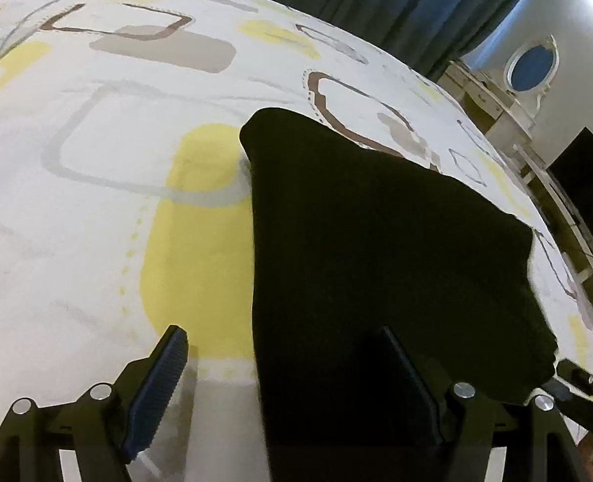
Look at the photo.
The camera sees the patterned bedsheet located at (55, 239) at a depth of 13 centimeters.
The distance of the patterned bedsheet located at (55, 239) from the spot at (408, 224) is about 21 centimeters.
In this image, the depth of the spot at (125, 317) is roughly 13 centimeters.
